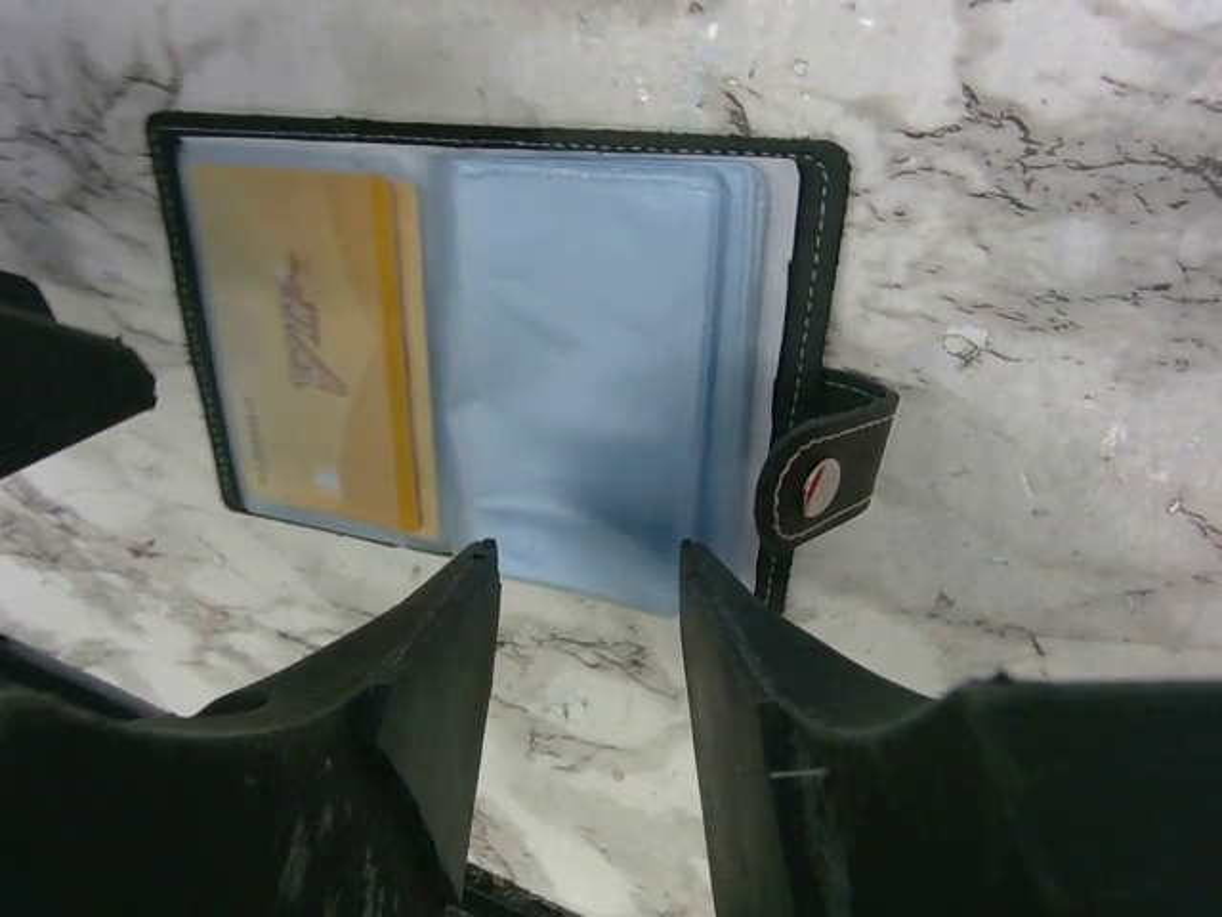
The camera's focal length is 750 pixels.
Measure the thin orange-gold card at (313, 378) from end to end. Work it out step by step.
Real size: about 8.5 cm
Endpoints: (300, 171), (323, 514)
Size in pixels = sqrt((323 - 300)^2 + (514 - 171)^2) = 344 px
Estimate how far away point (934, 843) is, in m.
0.040
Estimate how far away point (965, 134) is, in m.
0.125
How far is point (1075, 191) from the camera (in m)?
0.123
